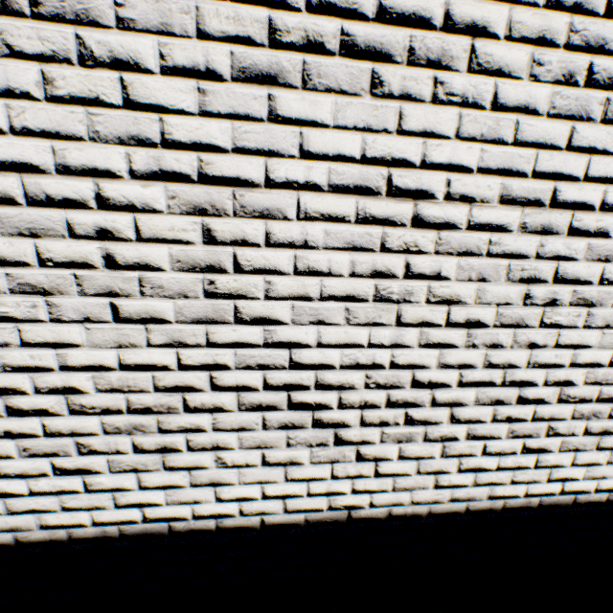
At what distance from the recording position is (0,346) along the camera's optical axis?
1300 millimetres

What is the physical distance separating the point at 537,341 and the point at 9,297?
8.08 ft

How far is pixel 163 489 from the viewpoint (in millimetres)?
1623

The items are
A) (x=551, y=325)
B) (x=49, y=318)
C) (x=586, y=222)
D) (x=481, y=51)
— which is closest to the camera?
(x=481, y=51)

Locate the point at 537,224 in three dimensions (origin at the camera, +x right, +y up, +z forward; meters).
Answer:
(1.07, 0.38, 1.41)

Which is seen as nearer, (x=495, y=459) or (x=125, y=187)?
(x=125, y=187)

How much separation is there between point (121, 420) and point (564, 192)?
231 cm

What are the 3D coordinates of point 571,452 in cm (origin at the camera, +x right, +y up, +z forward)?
(164, -90, 189)

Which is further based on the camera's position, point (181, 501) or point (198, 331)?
point (181, 501)

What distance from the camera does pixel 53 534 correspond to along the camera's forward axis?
5.34 ft

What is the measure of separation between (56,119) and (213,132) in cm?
54

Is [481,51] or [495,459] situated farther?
[495,459]

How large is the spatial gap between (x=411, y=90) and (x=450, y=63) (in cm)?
17

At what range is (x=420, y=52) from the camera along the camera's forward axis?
115 cm

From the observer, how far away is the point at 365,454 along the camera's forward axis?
5.61ft

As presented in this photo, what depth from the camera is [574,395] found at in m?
1.75

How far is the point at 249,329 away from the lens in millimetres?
1405

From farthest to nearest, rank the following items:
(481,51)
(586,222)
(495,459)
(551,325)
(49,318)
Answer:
(495,459) > (551,325) > (586,222) > (49,318) > (481,51)

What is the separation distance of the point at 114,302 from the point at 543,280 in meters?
1.99

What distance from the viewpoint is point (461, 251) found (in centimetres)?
141

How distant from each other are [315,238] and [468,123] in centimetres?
77

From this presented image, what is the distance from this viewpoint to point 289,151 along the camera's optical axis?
3.94 feet

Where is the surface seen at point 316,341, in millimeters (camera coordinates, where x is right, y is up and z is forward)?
(48, -167, 1464)
